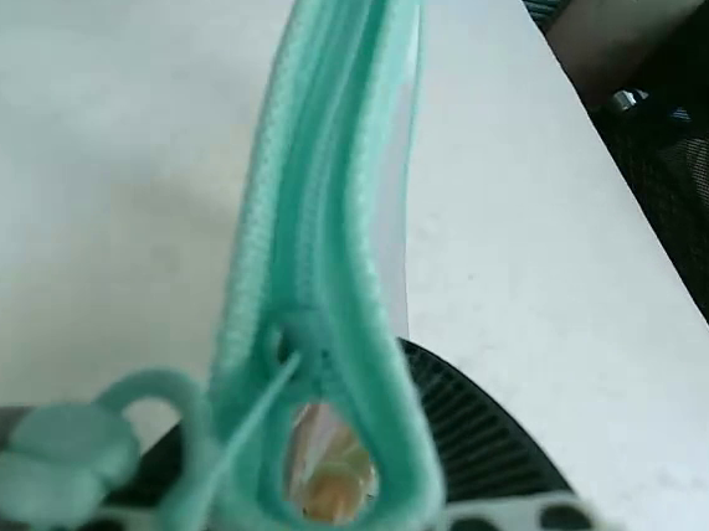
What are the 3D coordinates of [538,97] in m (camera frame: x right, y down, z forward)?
(0.148, -0.136, 0.446)

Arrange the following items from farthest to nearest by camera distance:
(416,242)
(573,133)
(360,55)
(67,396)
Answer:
(573,133)
(416,242)
(67,396)
(360,55)

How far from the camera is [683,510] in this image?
0.344 meters

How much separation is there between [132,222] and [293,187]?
16.8cm

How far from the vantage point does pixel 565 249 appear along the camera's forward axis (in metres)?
0.388

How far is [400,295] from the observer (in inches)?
11.60

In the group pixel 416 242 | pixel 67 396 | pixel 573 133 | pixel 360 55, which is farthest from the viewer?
pixel 573 133

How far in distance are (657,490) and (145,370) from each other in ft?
1.016

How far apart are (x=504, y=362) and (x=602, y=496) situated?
0.094 m

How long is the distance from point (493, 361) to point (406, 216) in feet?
0.320

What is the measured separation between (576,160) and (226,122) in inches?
11.15

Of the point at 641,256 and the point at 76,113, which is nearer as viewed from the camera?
the point at 76,113

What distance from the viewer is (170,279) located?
247 millimetres

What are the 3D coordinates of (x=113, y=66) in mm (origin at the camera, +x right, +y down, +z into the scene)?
(-115, -96, 276)

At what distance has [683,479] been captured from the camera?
1.163 feet

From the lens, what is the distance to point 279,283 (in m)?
0.103

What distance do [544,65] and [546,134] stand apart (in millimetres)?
79

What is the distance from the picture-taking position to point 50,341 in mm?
217

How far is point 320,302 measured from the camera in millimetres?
103

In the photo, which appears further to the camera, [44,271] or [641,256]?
[641,256]

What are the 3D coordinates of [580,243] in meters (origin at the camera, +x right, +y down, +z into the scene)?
(0.164, -0.016, 0.399)

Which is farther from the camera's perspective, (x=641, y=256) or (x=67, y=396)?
(x=641, y=256)

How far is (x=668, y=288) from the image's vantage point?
431mm
